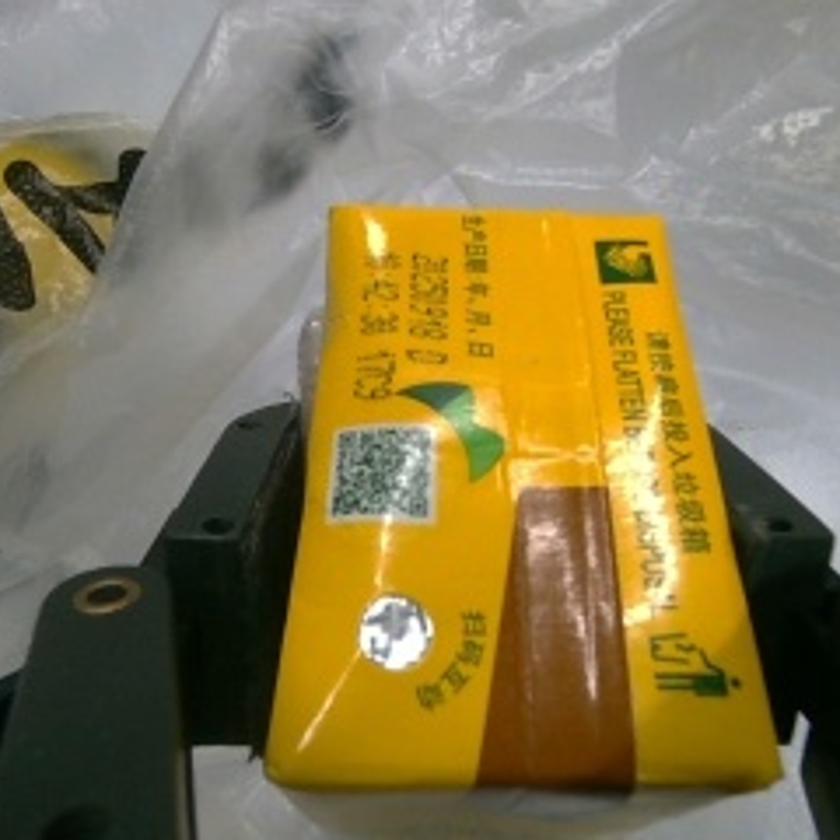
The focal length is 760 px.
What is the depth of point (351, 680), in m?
0.069
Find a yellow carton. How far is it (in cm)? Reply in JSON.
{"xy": [523, 649], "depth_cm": 7.1}
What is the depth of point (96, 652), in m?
0.063
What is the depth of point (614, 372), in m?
0.086
